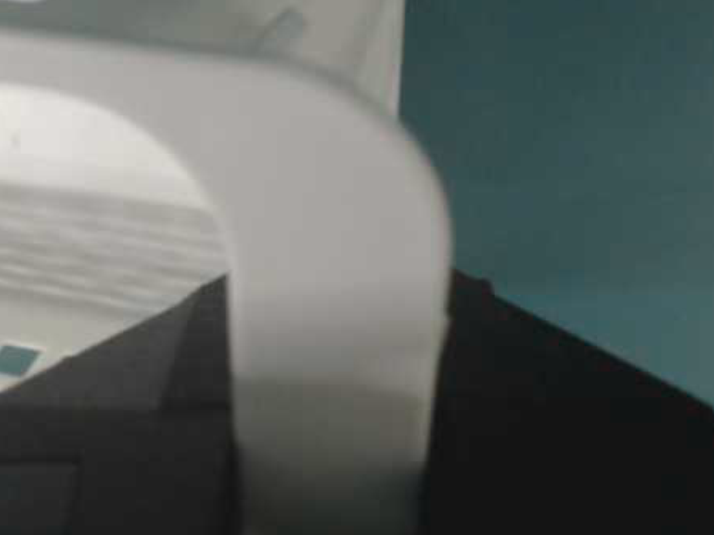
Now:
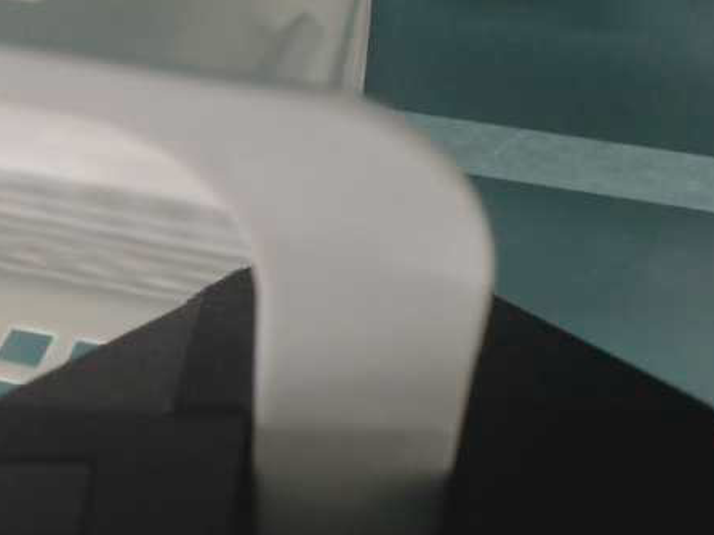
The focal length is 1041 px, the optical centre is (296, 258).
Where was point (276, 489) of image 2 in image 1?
moved
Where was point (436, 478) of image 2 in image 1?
moved
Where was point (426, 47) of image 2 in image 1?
hidden
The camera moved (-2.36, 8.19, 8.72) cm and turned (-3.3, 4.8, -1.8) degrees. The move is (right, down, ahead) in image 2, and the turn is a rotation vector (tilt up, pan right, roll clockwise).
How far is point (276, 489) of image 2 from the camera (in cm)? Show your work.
Match in image 1: it moved, so can't triangulate
Estimated depth ≈ 9.7 cm
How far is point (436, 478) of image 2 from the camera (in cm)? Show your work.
Match in image 1: it moved, so can't triangulate
Estimated depth ≈ 9.4 cm
